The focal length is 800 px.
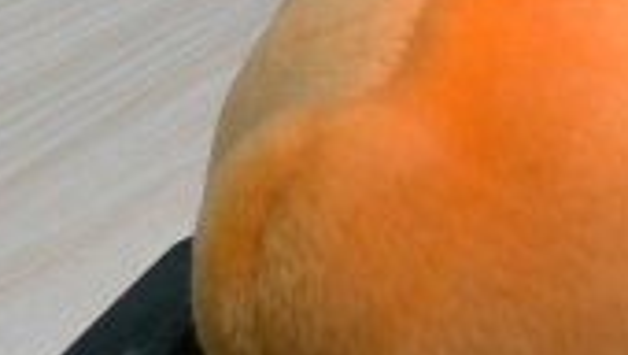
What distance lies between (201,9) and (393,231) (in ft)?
0.806

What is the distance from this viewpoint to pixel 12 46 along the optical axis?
27.5cm

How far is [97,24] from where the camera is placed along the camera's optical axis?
28.5 centimetres

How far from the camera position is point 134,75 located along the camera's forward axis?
26.7cm

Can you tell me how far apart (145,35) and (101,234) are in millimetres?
85

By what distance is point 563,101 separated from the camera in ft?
0.189

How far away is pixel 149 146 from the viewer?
0.804 ft

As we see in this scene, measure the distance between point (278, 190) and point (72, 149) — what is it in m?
0.191

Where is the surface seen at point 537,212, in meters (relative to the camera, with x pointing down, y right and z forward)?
(0.003, 0.016, 0.057)

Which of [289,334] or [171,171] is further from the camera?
[171,171]

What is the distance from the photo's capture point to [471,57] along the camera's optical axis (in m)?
0.061

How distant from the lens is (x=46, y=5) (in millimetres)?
291

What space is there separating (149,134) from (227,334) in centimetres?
18.8

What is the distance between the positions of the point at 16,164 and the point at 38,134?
0.012 m

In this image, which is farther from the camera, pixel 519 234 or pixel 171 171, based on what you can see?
pixel 171 171

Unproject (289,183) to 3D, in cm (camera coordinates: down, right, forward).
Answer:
(0.0, -0.2, 6.4)

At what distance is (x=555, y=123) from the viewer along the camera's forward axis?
0.188ft

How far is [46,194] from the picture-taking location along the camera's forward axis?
232mm

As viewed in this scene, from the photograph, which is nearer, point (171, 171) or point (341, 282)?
point (341, 282)

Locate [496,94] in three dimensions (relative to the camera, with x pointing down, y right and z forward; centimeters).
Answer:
(-0.6, 1.4, 5.9)
